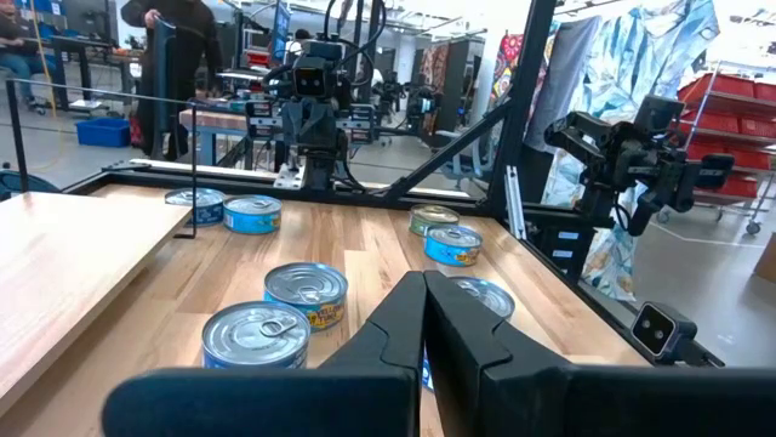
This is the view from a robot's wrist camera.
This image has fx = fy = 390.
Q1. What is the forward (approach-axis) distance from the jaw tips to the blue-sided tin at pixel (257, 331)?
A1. 6.9 inches

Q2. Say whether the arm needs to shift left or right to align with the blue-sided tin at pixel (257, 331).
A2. left

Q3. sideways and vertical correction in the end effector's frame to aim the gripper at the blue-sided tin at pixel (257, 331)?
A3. left 4.7 inches, down 5.5 inches

